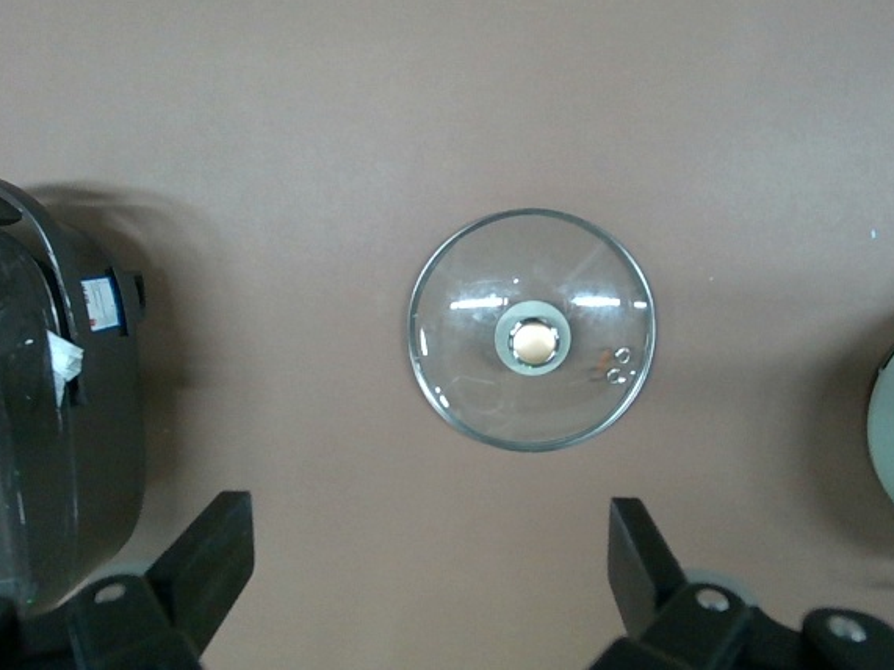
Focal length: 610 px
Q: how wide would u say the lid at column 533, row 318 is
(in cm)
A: Approx. 24 centimetres.
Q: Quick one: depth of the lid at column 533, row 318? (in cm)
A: Approx. 55 centimetres.
